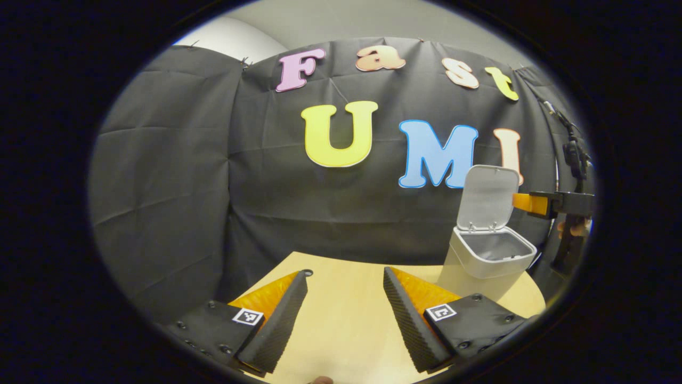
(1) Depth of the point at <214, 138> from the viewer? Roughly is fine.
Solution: Approximately 72 cm
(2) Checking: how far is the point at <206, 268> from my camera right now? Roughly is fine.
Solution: Approximately 64 cm
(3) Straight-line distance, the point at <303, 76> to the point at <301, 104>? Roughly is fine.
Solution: Approximately 25 cm
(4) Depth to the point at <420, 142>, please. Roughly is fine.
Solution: Approximately 62 cm
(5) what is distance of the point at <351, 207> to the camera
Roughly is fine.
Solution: Approximately 73 cm
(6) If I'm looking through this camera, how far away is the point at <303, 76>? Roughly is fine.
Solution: Approximately 72 cm
